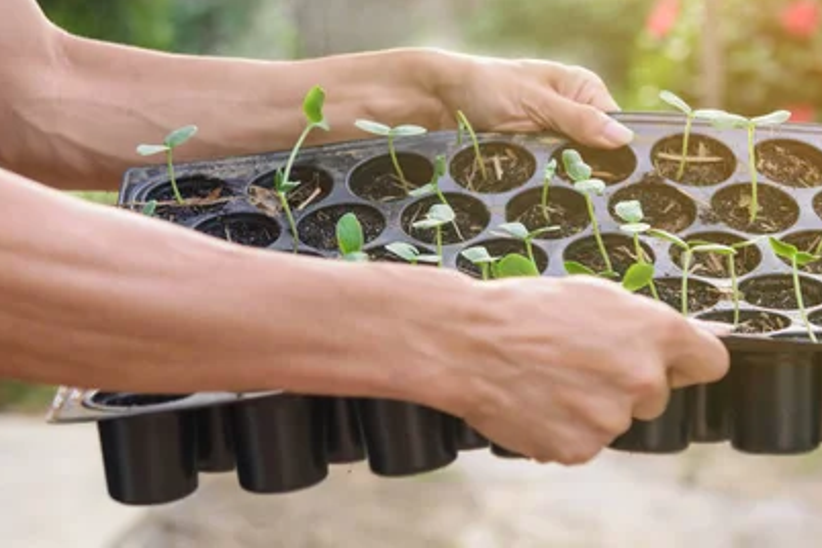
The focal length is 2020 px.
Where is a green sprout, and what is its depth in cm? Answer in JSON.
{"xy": [285, 172], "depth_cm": 81.6}
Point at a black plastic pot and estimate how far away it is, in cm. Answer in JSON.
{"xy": [405, 438], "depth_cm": 70.1}
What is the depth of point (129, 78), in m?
0.863
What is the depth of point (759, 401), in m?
0.699
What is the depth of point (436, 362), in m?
0.627
